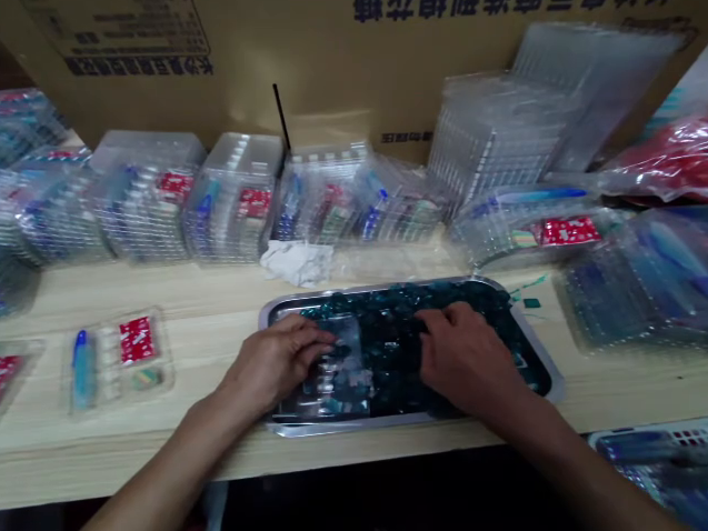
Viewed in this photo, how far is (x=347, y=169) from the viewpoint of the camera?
0.575 m

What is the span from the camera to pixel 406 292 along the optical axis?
1.489 feet

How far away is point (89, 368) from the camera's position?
1.315 feet

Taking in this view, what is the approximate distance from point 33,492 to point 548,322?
0.575m

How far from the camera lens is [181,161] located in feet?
1.762

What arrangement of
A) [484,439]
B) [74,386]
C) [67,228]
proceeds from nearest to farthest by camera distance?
[484,439] → [74,386] → [67,228]

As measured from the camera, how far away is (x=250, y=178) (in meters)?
0.528

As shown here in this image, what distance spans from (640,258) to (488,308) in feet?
0.526

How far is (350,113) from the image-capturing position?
592 millimetres

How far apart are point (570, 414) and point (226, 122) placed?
731 millimetres

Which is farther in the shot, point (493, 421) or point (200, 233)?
point (200, 233)

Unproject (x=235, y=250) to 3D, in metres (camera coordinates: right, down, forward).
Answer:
(-0.164, -0.029, 0.484)

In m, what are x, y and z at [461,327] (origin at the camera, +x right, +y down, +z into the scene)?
(0.097, 0.074, 0.325)

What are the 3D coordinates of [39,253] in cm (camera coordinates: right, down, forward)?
(-47.1, -2.5, 51.1)

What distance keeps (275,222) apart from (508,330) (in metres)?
0.337

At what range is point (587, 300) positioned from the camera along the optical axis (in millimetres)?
408

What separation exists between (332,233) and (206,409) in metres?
0.315

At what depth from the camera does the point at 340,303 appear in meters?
0.447

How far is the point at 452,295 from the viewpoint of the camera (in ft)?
1.462

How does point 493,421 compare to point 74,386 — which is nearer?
point 493,421

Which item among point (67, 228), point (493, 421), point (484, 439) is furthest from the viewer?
point (67, 228)

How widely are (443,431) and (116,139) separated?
0.715 metres
